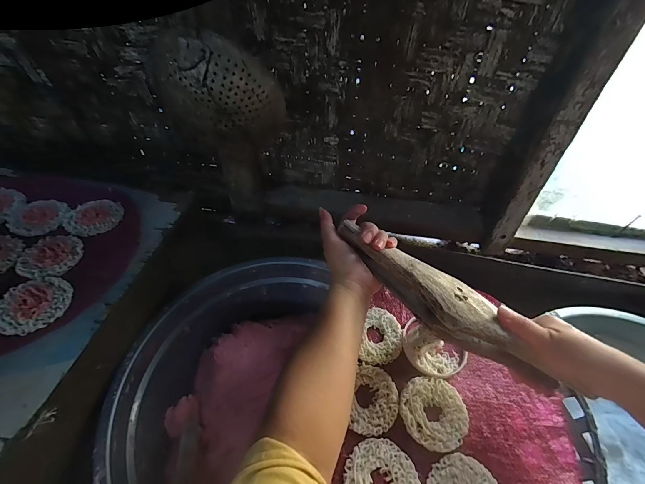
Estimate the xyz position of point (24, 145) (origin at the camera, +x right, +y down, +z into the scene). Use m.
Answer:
(-0.733, -0.237, 0.761)

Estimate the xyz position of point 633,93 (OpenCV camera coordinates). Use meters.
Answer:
(0.755, -0.361, 0.749)

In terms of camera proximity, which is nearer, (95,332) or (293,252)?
(95,332)

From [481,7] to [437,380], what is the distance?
0.53 metres

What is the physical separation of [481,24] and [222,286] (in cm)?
57.2

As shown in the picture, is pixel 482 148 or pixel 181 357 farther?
pixel 482 148

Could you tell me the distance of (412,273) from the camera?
0.36 metres

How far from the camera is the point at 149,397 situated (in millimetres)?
437

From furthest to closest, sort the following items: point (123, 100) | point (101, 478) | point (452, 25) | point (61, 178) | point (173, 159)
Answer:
point (173, 159), point (123, 100), point (61, 178), point (452, 25), point (101, 478)

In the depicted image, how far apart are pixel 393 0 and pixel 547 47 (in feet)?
0.79

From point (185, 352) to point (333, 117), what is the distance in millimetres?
507

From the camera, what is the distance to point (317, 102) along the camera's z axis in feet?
1.97

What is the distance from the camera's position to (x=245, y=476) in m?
0.22

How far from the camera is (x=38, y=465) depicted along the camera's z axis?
30.9 centimetres

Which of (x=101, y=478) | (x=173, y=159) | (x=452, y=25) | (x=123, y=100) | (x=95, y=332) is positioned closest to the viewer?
(x=101, y=478)

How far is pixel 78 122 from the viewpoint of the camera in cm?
69.6

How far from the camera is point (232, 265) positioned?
55.4 cm

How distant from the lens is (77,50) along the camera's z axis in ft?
1.87

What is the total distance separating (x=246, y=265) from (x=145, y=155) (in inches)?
17.24

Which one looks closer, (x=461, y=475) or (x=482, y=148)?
(x=461, y=475)

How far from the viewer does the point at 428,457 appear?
34.6 cm

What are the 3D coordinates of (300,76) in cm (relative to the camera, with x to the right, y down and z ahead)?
(-4.1, -30.4, 56.9)

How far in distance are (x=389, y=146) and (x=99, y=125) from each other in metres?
0.65
